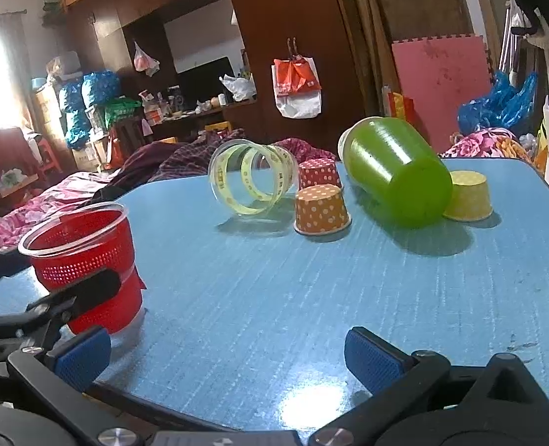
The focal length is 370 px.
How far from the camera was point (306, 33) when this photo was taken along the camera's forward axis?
2.032m

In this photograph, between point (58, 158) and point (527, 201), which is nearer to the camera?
point (527, 201)

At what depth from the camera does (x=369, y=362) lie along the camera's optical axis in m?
0.104

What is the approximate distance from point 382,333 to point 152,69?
3.044m

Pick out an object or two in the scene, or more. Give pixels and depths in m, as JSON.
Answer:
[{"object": "green cup", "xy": [397, 171], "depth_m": 0.217}, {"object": "blue table", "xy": [332, 288], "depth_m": 0.193}]

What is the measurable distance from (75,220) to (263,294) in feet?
0.385

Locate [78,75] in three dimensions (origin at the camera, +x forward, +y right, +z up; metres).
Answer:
(2.687, -1.651, 1.310)

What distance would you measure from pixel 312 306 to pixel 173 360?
7.4 centimetres

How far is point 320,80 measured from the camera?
2.123 m

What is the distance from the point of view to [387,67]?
6.876 feet

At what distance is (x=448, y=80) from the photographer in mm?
1959

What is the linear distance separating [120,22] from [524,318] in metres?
3.222

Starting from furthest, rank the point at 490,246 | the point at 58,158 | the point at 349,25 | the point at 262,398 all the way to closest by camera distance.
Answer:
the point at 58,158 → the point at 349,25 → the point at 490,246 → the point at 262,398

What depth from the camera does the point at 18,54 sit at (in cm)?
245.7

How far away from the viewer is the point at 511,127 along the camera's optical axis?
3.399ft

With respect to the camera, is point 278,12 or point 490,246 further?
point 278,12

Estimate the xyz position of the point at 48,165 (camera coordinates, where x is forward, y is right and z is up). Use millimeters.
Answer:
(2619, -1848, 506)

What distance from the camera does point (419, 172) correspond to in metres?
0.213
